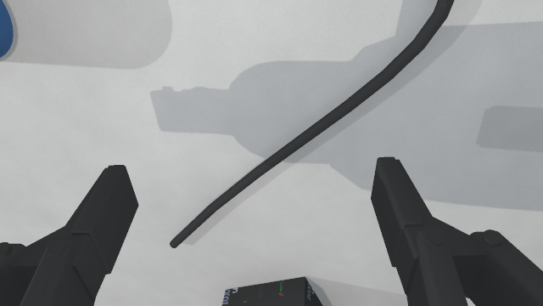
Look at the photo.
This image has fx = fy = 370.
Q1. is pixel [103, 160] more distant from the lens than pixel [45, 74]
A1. yes

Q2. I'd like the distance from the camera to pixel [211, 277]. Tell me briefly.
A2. 0.274 meters or so.

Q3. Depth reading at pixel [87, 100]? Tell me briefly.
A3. Maybe 0.188 meters.

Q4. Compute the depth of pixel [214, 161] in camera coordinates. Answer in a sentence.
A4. It's 0.204 meters away.

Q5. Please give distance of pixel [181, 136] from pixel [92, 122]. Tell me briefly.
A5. 0.048 meters or so.

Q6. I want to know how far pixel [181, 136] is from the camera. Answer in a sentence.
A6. I'd estimate 0.196 meters.

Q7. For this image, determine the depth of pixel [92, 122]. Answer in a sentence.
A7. I'd say 0.196 meters.

